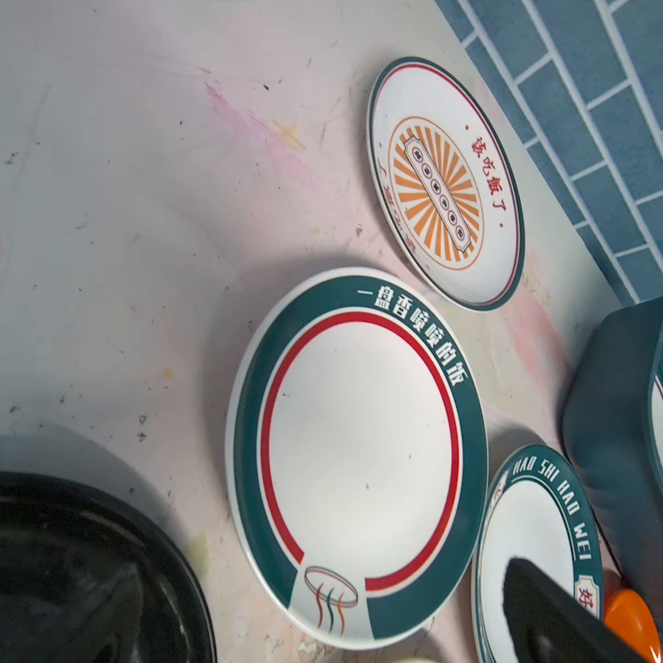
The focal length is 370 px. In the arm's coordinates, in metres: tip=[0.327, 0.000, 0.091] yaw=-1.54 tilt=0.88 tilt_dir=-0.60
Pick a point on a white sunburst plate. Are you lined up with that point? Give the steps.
White sunburst plate: at (443, 178)
Spot straight below the gripper: (203, 525)
Offset right in the image ~ 0.172 m
Offset up in the image ~ 0.224 m
Image right, in the arm's axes = (cos(yaw), sin(yaw)) = (cos(-1.54), sin(-1.54)) = (0.031, -1.000)
Image up, in the arm's axes = (-sin(yaw), cos(yaw)) = (1.000, 0.031)
Move = offset right * image right + offset up * image up = 0.172 * (0.031, -1.000) + 0.224 * (1.000, 0.031) = (0.229, -0.165) m
New position = tip + move = (0.327, 0.000) + (0.229, -0.165) = (0.556, -0.165) m
Distance to move = sqrt(0.229**2 + (-0.165)**2) = 0.282 m
Lined up (within 0.02 m)? 0.282 >= 0.02, so no
